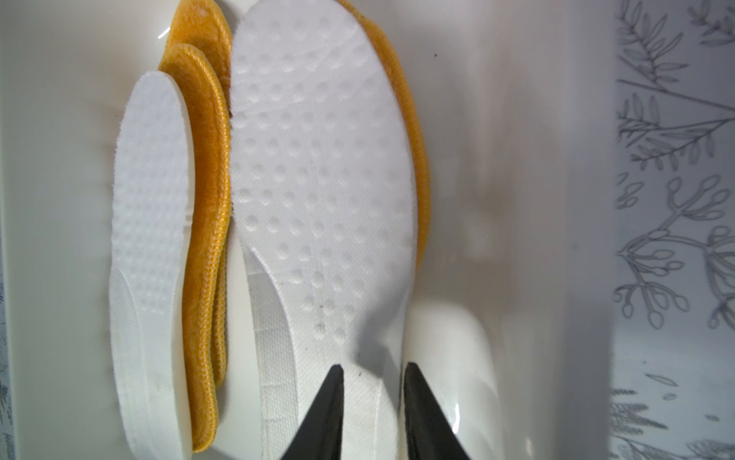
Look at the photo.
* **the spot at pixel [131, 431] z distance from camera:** 16.2 cm
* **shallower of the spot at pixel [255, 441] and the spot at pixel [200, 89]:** the spot at pixel [200, 89]
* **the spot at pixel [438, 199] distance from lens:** 12.2 cm
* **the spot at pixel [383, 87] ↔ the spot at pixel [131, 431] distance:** 23.9 cm
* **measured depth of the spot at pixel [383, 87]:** 9.0 cm
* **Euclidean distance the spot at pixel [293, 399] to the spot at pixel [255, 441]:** 8.8 cm
